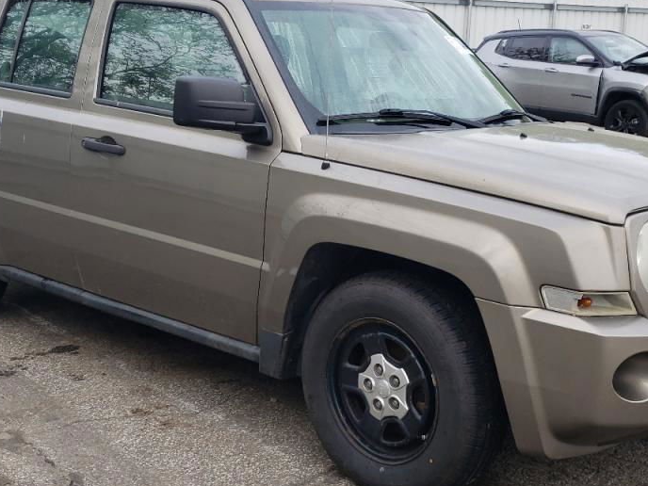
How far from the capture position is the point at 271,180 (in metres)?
4.16

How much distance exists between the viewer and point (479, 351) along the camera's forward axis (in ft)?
11.7

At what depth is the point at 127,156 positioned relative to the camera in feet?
15.4

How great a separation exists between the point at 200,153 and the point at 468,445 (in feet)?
5.52

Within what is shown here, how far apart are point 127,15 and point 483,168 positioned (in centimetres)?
202

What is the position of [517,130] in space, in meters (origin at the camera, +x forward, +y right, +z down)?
(4.45, 0.81, -0.47)

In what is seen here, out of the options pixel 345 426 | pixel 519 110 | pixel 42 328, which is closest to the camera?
pixel 345 426

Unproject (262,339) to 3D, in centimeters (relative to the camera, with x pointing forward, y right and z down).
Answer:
(428, -25, 39)

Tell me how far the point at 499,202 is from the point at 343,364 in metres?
0.88

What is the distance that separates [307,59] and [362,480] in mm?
1721

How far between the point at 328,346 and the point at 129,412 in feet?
4.00

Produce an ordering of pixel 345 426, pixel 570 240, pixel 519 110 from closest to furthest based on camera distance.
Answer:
1. pixel 570 240
2. pixel 345 426
3. pixel 519 110

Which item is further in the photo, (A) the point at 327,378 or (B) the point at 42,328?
(B) the point at 42,328

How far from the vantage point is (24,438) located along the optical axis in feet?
14.5

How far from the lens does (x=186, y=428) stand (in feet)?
15.0

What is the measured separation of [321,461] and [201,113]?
1.47 m

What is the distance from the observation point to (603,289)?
334 centimetres

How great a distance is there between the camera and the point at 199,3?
4.59 metres

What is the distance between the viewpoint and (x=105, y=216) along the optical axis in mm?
4847

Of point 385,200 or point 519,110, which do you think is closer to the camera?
point 385,200

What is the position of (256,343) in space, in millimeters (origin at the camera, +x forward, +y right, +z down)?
(4335, -274, 408)

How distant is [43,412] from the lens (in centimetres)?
473

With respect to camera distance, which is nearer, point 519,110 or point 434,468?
point 434,468
